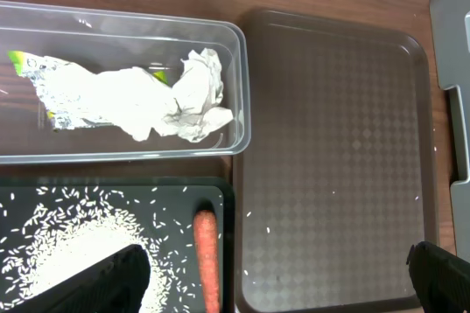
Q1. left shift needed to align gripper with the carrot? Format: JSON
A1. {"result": true}

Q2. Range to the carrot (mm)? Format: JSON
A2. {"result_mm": 322}

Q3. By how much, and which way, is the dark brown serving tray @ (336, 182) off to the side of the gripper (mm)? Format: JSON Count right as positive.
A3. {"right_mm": 84}

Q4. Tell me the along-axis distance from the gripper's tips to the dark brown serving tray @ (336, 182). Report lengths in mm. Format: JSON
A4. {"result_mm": 273}

